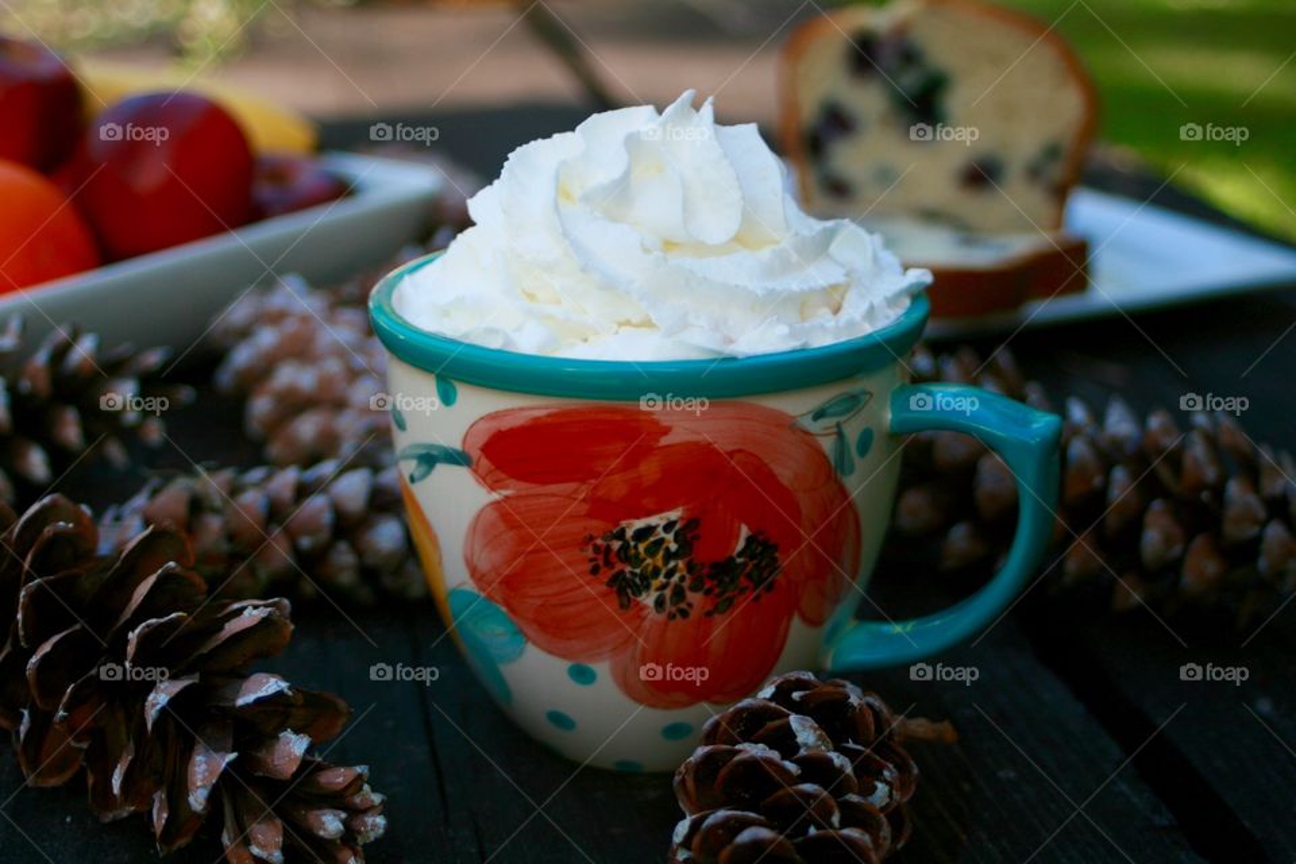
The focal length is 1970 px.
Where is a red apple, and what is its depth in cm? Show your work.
Position in the image: (165, 173)
Endpoints: (77, 204), (247, 145)
Apparent size = √((247 - 77)² + (204 - 145)²) = 180 px
Real size ≈ 5.3 cm
Depth = focal length · real size / apparent size = 1970 · 5.3 / 180 = 58.0 cm
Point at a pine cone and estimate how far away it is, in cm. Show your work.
Position in the image: (284, 531)
Endpoints: (105, 512), (411, 547)
Apparent size = √((411 - 105)² + (547 - 512)²) = 308 px
Real size ≈ 7.1 cm
Depth = focal length · real size / apparent size = 1970 · 7.1 / 308 = 45.4 cm
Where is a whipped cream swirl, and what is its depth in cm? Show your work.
Position in the image: (654, 249)
Endpoints: (415, 273), (929, 277)
Apparent size = √((929 - 415)² + (277 - 273)²) = 514 px
Real size ≈ 10.4 cm
Depth = focal length · real size / apparent size = 1970 · 10.4 / 514 = 39.9 cm
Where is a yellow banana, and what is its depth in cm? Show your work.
Position in the image: (234, 100)
Endpoints: (74, 68), (317, 135)
Apparent size = √((317 - 74)² + (135 - 68)²) = 252 px
Real size ≈ 9.4 cm
Depth = focal length · real size / apparent size = 1970 · 9.4 / 252 = 73.5 cm
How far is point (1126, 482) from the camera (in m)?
0.45
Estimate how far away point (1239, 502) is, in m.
0.44
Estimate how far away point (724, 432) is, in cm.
38.1
